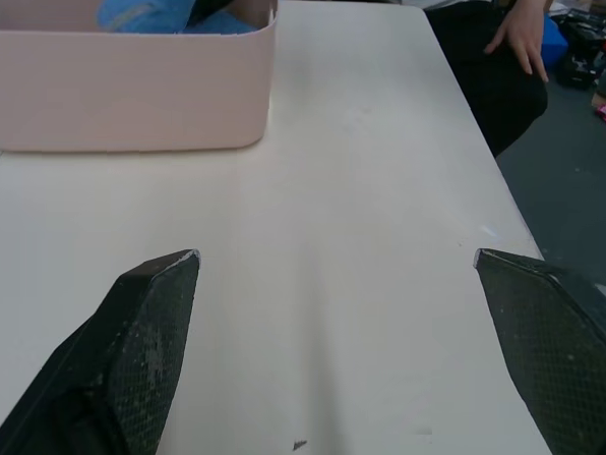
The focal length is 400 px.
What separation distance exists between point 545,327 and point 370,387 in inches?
5.75

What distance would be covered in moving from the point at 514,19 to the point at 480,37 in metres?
0.07

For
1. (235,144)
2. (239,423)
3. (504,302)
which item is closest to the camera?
(504,302)

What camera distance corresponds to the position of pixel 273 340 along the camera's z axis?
218mm

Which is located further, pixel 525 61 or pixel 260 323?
pixel 525 61

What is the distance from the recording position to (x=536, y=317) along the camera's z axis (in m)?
0.07

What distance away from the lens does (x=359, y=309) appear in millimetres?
232

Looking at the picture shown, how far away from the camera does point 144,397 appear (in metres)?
0.07

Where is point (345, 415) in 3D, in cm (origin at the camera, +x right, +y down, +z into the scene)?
(2.0, 9.1, 19.5)

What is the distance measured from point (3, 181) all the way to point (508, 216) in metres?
0.38

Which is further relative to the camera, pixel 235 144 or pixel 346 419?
pixel 235 144

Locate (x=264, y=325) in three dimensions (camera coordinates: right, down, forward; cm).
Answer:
(-2.1, 5.4, 22.4)

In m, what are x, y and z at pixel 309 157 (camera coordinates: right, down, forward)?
(0.005, -0.057, 0.323)

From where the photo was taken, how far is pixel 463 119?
1.224ft

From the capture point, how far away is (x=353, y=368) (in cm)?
21.0

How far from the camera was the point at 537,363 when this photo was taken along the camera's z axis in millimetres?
76

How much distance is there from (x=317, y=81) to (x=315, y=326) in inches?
10.46

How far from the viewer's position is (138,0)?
0.31 metres

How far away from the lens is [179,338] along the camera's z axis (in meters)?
0.09

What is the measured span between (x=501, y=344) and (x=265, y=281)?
6.61 inches

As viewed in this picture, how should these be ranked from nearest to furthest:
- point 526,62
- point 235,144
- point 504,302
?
point 504,302, point 235,144, point 526,62

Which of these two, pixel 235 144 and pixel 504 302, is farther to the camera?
pixel 235 144

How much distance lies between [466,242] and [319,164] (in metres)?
0.12
